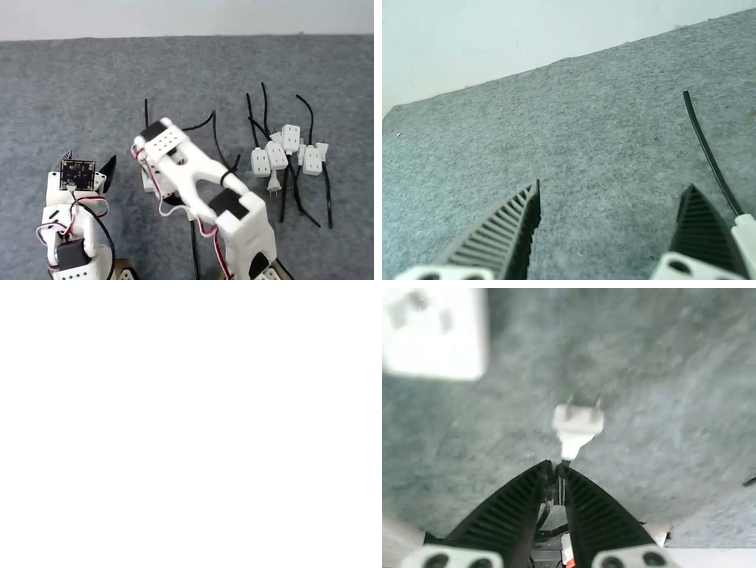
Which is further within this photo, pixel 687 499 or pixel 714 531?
pixel 714 531

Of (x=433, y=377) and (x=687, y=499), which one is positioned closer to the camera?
(x=433, y=377)

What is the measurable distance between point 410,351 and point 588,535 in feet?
0.27

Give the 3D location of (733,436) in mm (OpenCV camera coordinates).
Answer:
(100, 5, 166)

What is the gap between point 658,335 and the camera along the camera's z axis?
10.8cm

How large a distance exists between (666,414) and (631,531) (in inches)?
2.98

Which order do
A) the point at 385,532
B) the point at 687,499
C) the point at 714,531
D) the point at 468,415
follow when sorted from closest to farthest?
the point at 468,415, the point at 385,532, the point at 687,499, the point at 714,531

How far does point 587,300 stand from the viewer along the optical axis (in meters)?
0.09

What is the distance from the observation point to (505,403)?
0.12 metres

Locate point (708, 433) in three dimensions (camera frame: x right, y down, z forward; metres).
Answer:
(0.081, 0.003, 0.161)

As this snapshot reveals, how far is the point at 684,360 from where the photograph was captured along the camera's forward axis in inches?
4.66

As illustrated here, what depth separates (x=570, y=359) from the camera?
0.11 m

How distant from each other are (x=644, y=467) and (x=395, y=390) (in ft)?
0.49

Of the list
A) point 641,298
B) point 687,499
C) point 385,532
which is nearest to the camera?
point 641,298

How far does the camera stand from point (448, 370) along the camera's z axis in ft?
0.28

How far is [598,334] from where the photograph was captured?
0.10m

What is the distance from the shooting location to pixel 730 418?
0.15m

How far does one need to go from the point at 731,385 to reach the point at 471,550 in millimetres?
136

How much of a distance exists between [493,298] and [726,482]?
21.0 centimetres

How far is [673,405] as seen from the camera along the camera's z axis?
5.48 inches

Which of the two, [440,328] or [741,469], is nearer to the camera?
[440,328]

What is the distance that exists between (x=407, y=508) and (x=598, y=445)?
138 millimetres

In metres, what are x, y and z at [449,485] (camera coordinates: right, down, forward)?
(-0.079, 0.036, 0.168)
